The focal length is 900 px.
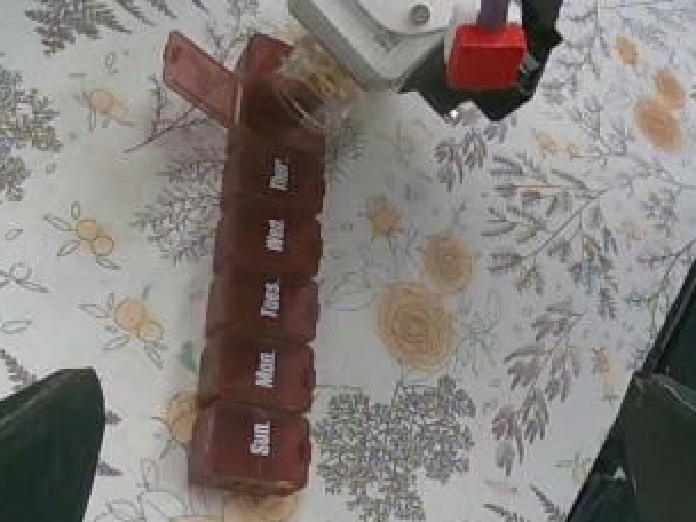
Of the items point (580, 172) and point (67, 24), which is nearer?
point (67, 24)

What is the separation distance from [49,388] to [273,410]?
0.194 meters

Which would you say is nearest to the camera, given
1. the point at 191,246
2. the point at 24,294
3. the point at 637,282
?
the point at 24,294

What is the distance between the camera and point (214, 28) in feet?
1.367

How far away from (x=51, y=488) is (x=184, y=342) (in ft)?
0.708

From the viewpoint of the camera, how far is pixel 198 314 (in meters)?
0.350

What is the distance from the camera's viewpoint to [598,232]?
48.9 cm

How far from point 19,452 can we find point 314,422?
0.243 metres

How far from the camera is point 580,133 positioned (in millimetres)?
519

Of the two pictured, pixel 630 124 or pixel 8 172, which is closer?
pixel 8 172

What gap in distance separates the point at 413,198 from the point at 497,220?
1.98 inches

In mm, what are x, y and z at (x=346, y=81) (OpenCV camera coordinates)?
(0, -73, 370)

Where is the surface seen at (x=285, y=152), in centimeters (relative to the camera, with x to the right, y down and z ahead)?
(-2.6, -4.5, 37.6)

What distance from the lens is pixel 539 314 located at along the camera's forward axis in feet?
1.443

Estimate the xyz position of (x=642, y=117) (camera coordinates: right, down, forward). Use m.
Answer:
(0.184, -0.089, 0.558)

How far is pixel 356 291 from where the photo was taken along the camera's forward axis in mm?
392

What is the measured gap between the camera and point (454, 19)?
0.239 m

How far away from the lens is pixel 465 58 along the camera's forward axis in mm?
233

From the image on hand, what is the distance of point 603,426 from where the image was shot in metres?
0.428

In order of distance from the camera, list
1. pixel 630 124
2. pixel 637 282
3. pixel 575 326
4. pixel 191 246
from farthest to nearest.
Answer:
pixel 630 124, pixel 637 282, pixel 575 326, pixel 191 246

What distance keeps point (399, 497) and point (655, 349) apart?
0.639 ft

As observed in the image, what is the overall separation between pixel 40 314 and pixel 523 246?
241 millimetres

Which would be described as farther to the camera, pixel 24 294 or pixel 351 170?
pixel 351 170
